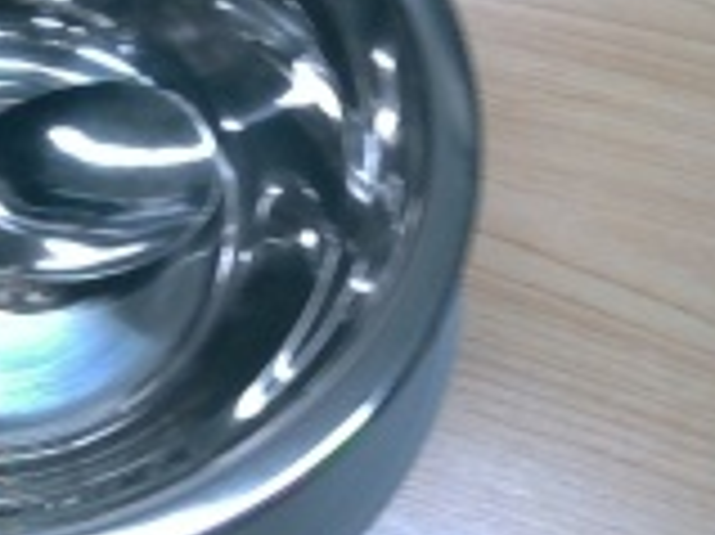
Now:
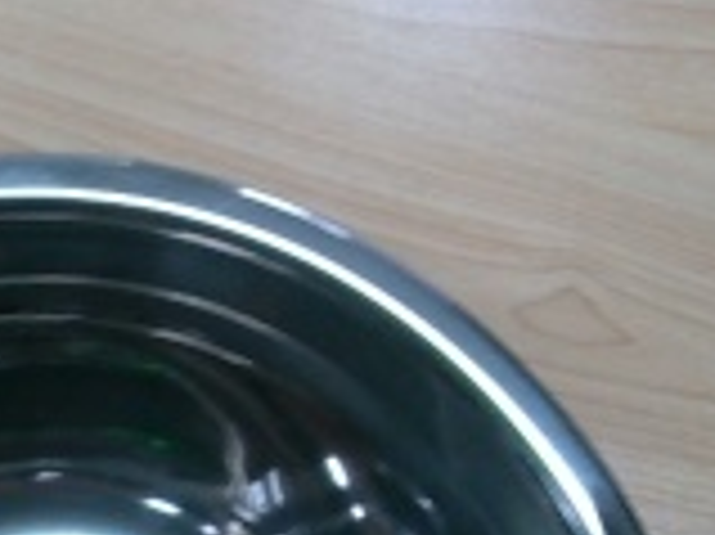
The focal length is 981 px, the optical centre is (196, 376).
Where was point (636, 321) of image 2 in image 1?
out of view
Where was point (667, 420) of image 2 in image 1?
[516, 22]
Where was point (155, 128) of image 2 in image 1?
out of view
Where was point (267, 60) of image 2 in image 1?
out of view
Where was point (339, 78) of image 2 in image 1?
out of view
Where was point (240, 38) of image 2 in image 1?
out of view
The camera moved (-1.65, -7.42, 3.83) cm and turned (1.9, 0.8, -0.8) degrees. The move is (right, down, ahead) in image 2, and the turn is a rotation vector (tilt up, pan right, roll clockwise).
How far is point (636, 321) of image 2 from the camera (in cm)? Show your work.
Same point in image 1: out of view, so can't triangulate
Estimated depth ~ 17.6 cm
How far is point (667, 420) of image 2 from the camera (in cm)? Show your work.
Same point in image 1: (516, 22)
Lens distortion: small
Corrected for the turn = (516, 22) rotated by (-1.9, -0.8, 0.8) degrees = (502, 64)
Disparity in y = 64 - 420 = -356 px
Pixels from centre = 64 - 376 = -312 px
Depth = (focal length * move down - pixels from centre * move ahead) / disparity = (981 * (-7.42) - (-312) * 3.83) / (-356) = (-7279.02 - (-1194.96)) / (-356) = -6084.06 / (-356) = 17.1 cm
